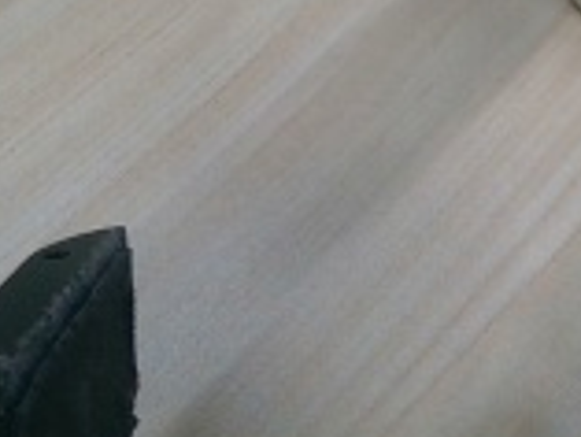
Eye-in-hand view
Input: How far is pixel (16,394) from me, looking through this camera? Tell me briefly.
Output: From the lens, pixel (16,394) is about 65 mm away.
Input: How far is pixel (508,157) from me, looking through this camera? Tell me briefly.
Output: From the lens, pixel (508,157) is about 141 mm away.
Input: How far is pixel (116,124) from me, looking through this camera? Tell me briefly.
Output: From the lens, pixel (116,124) is about 145 mm away.
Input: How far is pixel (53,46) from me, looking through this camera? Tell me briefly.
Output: From the lens, pixel (53,46) is about 154 mm away.
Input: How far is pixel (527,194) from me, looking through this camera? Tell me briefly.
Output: From the lens, pixel (527,194) is about 138 mm away.
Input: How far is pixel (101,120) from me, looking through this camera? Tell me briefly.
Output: From the lens, pixel (101,120) is about 146 mm away.
